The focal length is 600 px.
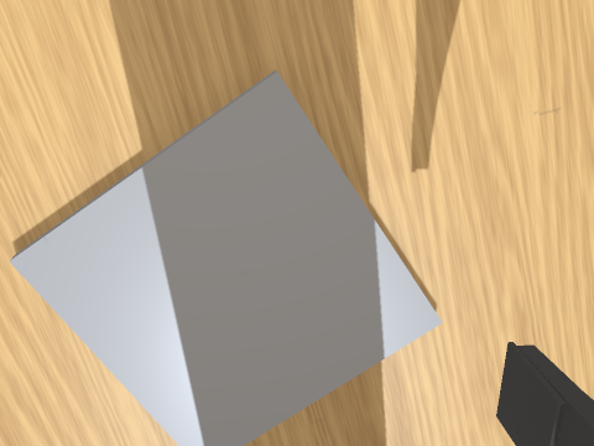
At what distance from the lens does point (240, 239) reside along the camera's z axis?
0.523 feet

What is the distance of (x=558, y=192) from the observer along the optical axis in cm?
17.1

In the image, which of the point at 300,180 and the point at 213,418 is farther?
the point at 213,418

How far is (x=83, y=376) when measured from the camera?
0.17 metres

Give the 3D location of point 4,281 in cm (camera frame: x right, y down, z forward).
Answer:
(-8.0, 1.6, 16.1)

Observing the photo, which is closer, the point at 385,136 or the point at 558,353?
the point at 385,136

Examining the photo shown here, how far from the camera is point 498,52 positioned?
0.16 m

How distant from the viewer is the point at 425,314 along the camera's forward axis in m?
0.17

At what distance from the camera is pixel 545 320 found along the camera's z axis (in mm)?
184

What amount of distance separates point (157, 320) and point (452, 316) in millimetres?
86

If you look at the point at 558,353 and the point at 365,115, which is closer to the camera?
the point at 365,115

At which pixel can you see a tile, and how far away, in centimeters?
(232, 275), 16.2 centimeters

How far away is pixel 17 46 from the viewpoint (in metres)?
0.14

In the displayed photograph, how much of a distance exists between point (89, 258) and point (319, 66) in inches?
3.06

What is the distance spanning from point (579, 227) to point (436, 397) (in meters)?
0.07

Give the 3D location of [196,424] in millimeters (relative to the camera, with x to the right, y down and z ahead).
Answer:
(-30, 59, 176)

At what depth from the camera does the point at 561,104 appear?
16.3 cm

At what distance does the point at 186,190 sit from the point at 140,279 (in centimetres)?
2.8
